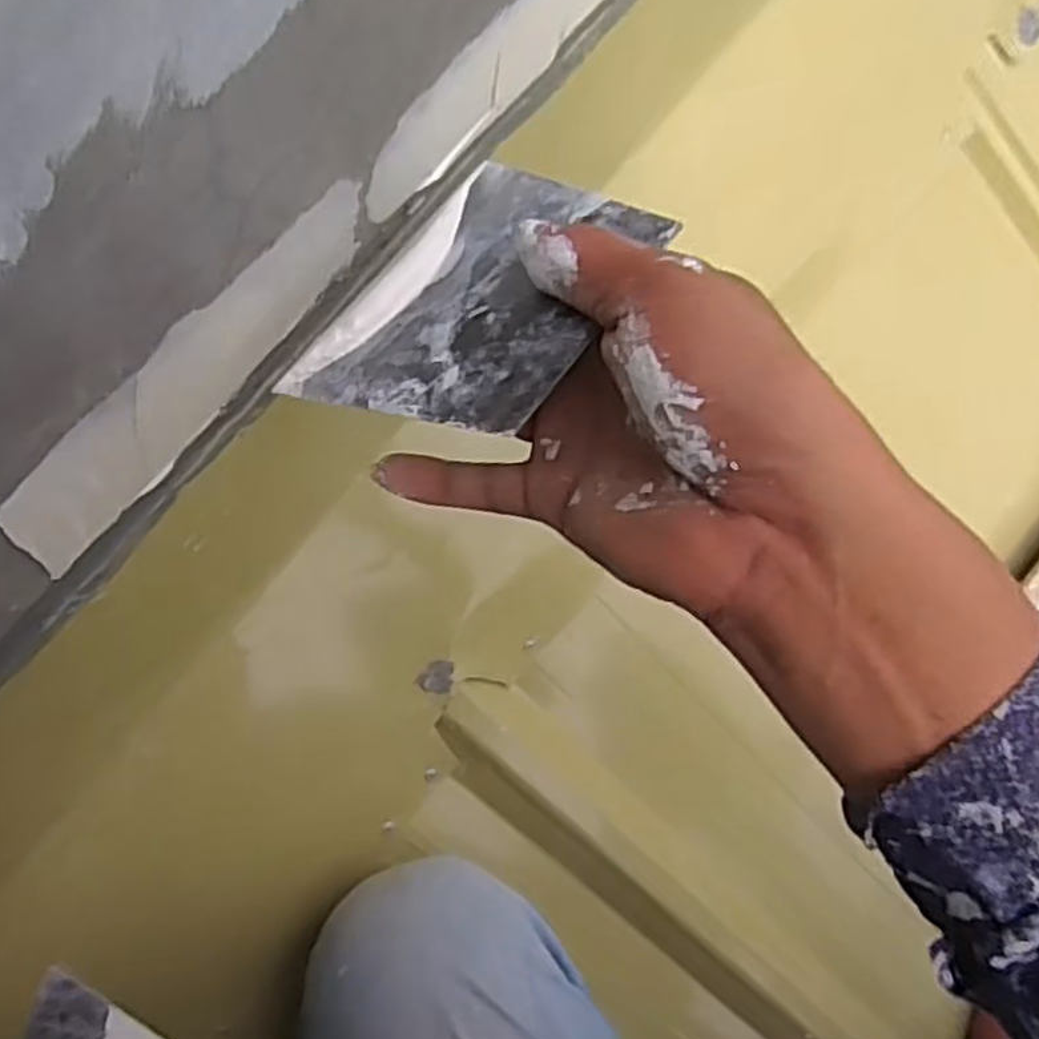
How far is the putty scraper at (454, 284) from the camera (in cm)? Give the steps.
Opposite edges: (278, 394), (678, 226)
Real size: about 13.1 cm
Size in the image = sqrt((678 - 278)^2 + (394 - 226)^2) = 434 px
Focal length: about 920 px
Distance = focal length * real size / size in the image = 920 * 13.1 / 434 = 27.8 cm
